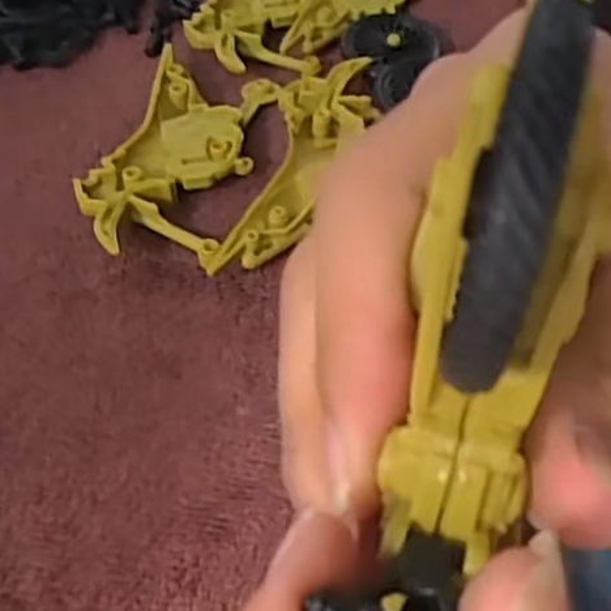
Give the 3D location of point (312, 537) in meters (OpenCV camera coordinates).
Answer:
(0.001, 0.027, 0.093)

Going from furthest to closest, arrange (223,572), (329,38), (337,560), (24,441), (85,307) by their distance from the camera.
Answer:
1. (329,38)
2. (85,307)
3. (24,441)
4. (223,572)
5. (337,560)

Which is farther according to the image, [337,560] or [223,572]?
[223,572]

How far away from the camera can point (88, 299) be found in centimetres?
24.9

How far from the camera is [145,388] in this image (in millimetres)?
227

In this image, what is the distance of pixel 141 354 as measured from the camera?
0.235m

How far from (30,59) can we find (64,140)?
51 millimetres

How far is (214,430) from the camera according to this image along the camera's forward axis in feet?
0.710

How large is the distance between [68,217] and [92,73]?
0.084m

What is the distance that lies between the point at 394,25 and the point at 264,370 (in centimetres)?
16.4

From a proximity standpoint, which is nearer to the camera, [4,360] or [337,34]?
[4,360]

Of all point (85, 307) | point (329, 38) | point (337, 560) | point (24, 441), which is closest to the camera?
point (337, 560)

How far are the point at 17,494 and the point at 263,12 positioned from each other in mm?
213

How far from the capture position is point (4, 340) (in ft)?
0.790

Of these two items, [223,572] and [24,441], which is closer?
[223,572]

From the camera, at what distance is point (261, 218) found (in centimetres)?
25.2

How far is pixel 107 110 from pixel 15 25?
6.1 centimetres

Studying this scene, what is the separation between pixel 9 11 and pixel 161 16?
61mm

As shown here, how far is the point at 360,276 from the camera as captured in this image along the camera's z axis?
0.358 ft

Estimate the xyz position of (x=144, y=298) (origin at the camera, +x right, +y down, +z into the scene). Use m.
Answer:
(-0.049, -0.002, 0.248)

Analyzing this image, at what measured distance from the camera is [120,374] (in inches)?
9.07

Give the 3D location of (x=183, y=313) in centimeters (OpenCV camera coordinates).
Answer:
(-3.6, 0.3, 24.4)

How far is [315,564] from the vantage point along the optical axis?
0.295 feet
